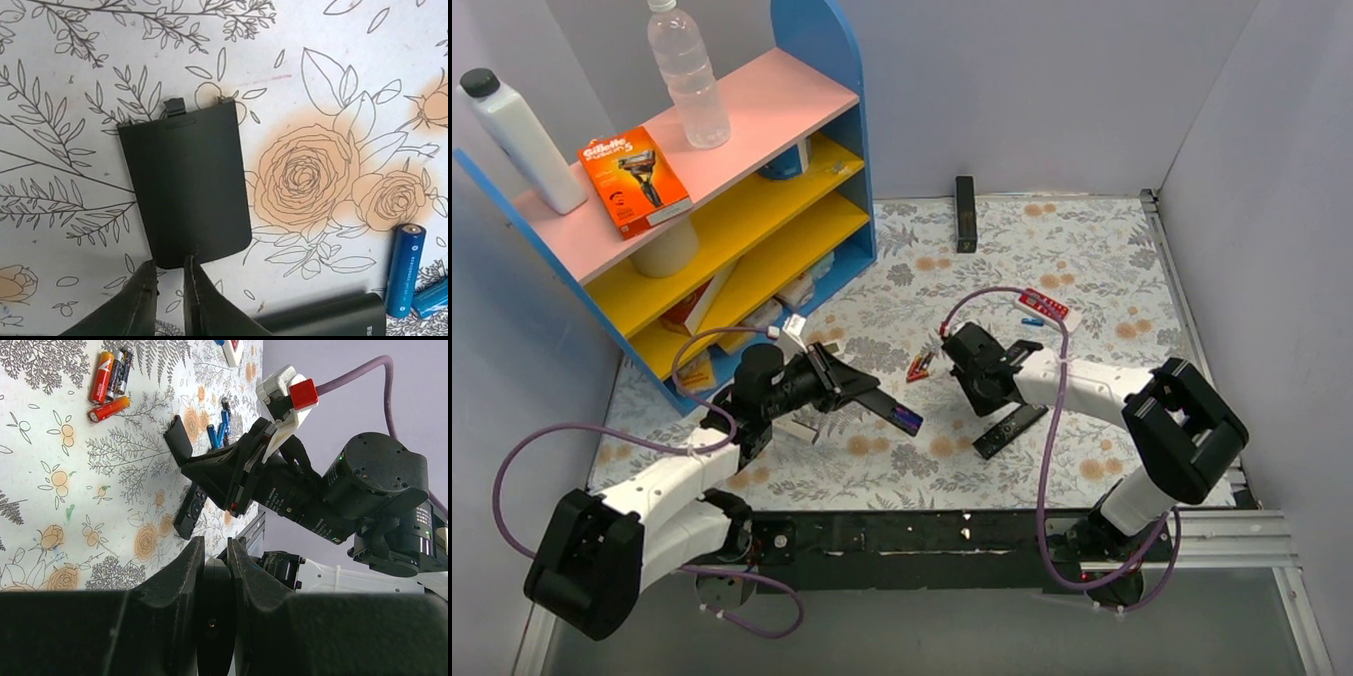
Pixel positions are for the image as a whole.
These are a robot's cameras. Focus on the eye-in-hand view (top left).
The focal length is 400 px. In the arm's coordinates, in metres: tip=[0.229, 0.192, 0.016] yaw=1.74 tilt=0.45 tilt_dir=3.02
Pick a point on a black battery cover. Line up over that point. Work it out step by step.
Black battery cover: pixel (188, 188)
Where the gripper would land: (169, 266)
Error right in the image ≈ 0.007 m
Error up in the image ≈ 0.032 m
Image right, in the arm's axes = (cos(yaw), sin(yaw)) = (cos(1.74), sin(1.74)) = (-0.168, 0.986)
Image up, in the arm's axes = (-sin(yaw), cos(yaw)) = (-0.986, -0.168)
Move = error right × image right + error up × image up = 0.007 × (-0.168, 0.986) + 0.032 × (-0.986, -0.168) = (-0.033, 0.002) m
Target = tip + move = (0.229, 0.192) + (-0.033, 0.002) = (0.196, 0.194) m
Length of the move = √((-0.033)² + 0.002²) = 0.033 m
Lined up before the move (within 0.02 m)? 0.033 ≥ 0.02, so no
